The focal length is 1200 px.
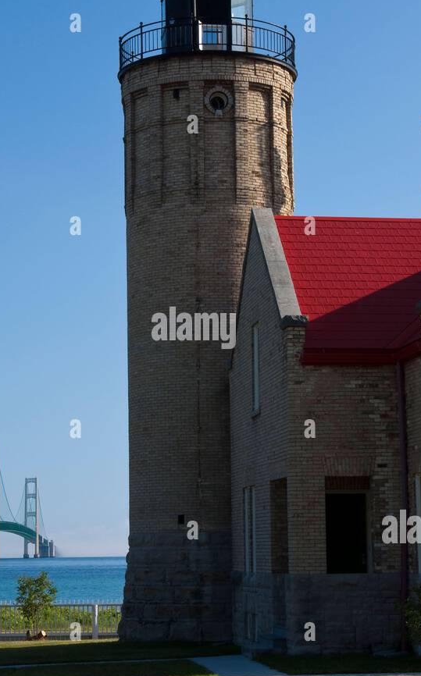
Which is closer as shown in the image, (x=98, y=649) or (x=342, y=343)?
(x=342, y=343)

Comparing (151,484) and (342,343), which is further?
(151,484)

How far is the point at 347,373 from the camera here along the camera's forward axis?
856 inches

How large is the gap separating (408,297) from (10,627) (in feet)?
60.0

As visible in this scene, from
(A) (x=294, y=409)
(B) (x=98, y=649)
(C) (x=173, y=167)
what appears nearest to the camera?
(A) (x=294, y=409)

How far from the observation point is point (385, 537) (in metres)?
21.2

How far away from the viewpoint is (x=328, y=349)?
70.7 ft

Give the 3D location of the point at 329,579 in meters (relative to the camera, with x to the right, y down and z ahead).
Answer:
(2.09, 4.26, 21.14)

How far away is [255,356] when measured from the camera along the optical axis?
2545cm

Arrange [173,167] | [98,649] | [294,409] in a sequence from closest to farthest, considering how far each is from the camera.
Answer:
[294,409]
[98,649]
[173,167]

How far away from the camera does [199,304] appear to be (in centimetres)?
3018

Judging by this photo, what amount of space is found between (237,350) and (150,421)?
3.93 meters

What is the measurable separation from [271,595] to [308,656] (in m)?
2.51

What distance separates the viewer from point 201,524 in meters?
29.6

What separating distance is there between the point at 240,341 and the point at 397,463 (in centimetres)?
656

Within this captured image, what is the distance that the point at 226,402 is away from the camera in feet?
97.4

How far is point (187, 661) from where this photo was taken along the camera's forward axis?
860 inches

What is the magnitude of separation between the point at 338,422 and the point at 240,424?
6216 mm

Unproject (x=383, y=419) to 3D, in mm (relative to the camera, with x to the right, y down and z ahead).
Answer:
(3118, 1469, 21674)

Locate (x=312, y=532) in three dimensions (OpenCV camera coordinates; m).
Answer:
(1.80, 3.43, 21.16)

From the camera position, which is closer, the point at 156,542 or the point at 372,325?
the point at 372,325

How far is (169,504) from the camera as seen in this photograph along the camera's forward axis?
2984 cm

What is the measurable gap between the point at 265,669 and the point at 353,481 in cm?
510
